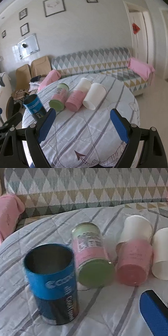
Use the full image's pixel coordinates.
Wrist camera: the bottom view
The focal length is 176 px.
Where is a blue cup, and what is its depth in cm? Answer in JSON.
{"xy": [52, 286], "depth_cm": 19.8}
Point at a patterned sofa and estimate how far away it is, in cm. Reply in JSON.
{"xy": [90, 187], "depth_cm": 138.8}
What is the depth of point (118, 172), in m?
1.373
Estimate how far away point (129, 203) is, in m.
1.449
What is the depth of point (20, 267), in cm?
36.3
